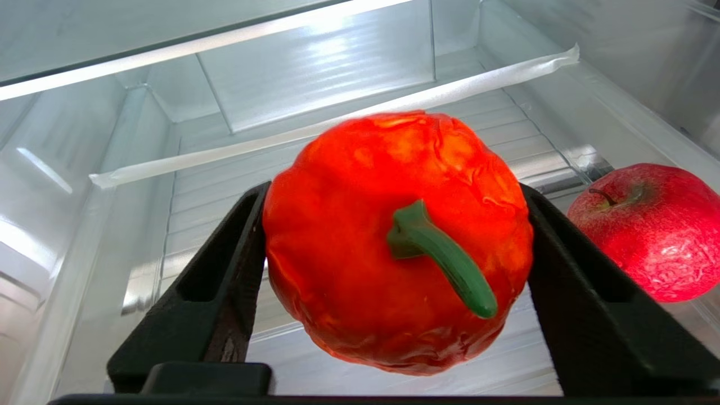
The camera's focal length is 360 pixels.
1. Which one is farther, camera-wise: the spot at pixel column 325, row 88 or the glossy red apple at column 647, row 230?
spot at pixel column 325, row 88
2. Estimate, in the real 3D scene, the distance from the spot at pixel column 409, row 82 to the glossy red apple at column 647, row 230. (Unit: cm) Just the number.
31.1
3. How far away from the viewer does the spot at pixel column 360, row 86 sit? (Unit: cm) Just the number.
43.1
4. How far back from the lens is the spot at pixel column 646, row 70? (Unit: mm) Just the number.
300
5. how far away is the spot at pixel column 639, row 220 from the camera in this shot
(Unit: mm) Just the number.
204
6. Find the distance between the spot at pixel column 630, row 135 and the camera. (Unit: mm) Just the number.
297
